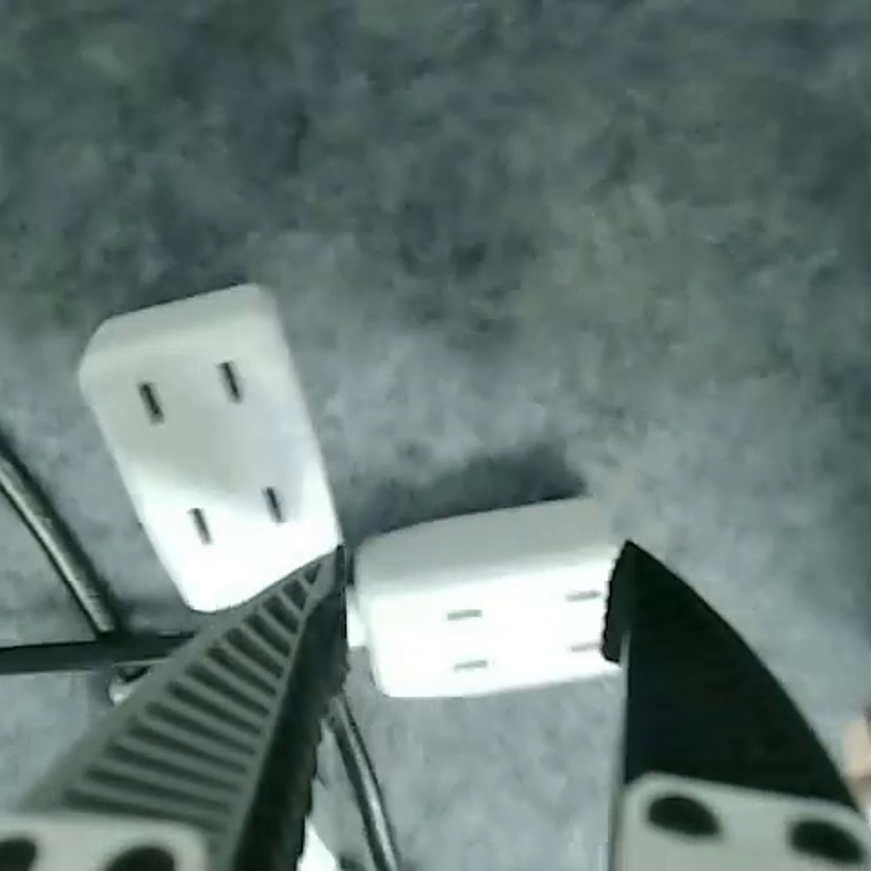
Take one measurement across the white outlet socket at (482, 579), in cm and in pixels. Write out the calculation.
Real size ~ 3.8 cm
Opposite edges: (473, 515), (500, 692)
Apparent size = sqrt((500 - 473)**2 + (692 - 515)**2) = 179 px
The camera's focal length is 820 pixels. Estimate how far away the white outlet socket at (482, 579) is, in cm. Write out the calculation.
Depth = focal length * real size / apparent size = 820 * 3.8 / 179 = 17.4 cm
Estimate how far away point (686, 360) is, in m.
0.16
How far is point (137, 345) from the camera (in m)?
0.14
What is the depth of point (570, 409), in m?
0.16
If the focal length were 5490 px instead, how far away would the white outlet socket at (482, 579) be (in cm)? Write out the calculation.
Depth = focal length * real size / apparent size = 5490 * 3.8 / 179 = 116.5 cm
